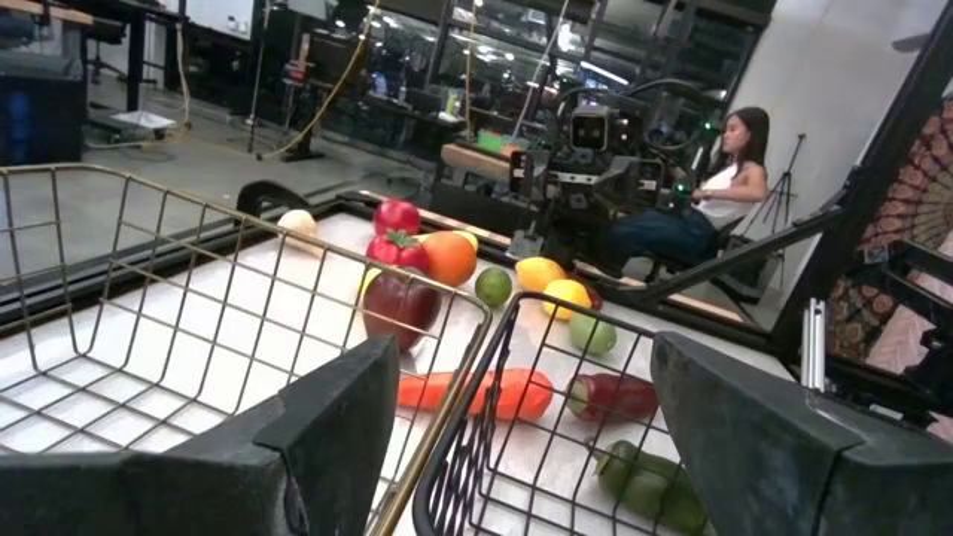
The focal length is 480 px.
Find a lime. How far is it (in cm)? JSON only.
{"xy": [495, 285], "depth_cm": 59.3}
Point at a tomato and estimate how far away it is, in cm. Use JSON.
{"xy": [395, 215], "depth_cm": 69.5}
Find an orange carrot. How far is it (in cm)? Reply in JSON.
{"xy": [411, 389], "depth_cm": 36.8}
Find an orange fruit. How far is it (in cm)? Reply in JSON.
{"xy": [448, 247], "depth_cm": 59.0}
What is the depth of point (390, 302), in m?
0.405
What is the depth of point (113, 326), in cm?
36.2
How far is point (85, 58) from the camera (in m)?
3.047
